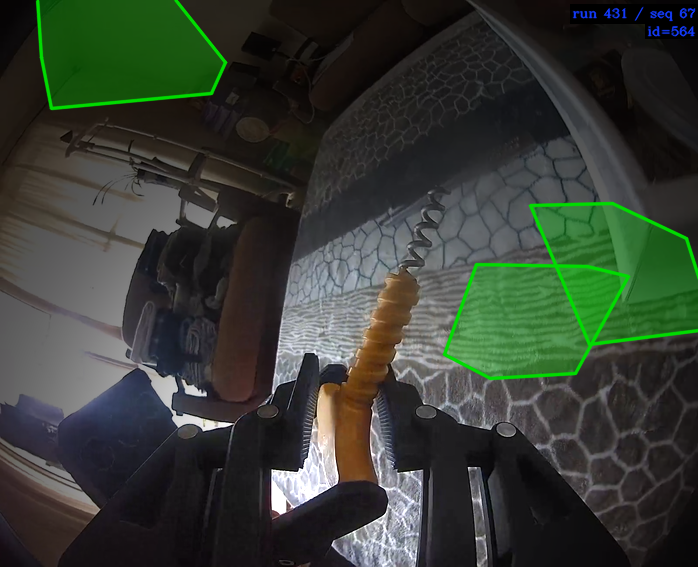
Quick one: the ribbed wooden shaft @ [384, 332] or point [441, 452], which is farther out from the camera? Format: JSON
{"estimate": "ribbed wooden shaft @ [384, 332]"}
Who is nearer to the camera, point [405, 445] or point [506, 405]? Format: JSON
{"estimate": "point [405, 445]"}
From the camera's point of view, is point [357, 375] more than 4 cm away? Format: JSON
{"estimate": true}
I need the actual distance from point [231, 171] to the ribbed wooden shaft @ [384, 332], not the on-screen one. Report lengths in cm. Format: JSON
{"estimate_cm": 185.0}
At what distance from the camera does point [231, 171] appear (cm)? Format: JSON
{"estimate_cm": 157.9}
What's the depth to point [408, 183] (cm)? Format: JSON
{"estimate_cm": 29.9}
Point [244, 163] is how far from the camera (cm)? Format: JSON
{"estimate_cm": 123.8}
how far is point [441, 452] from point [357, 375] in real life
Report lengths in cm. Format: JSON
{"estimate_cm": 4.9}
